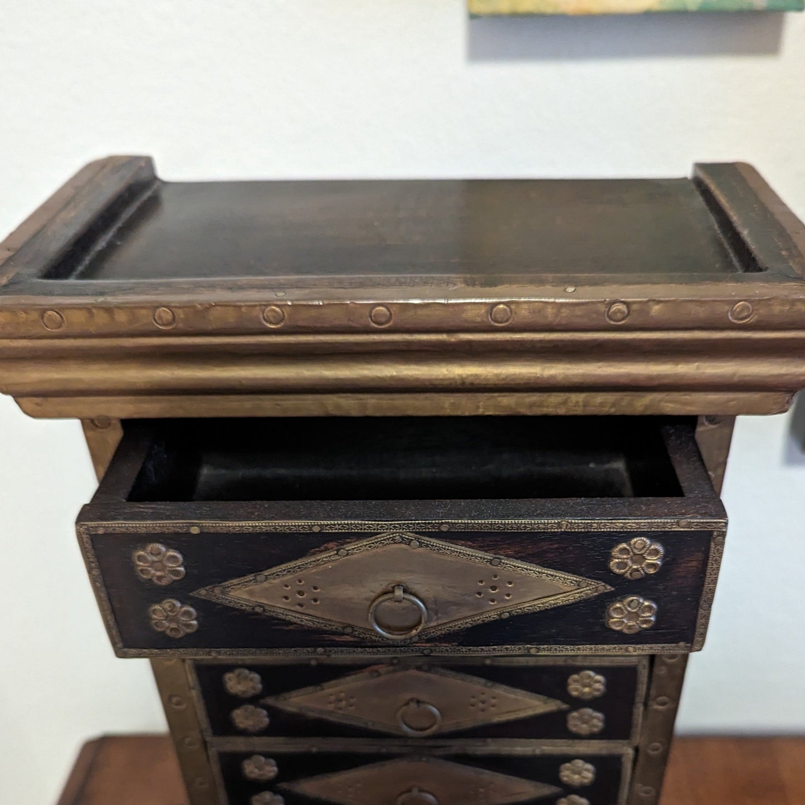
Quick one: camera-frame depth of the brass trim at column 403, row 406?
about 41cm

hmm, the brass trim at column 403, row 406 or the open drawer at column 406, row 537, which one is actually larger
the brass trim

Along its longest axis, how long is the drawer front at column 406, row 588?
about 20cm

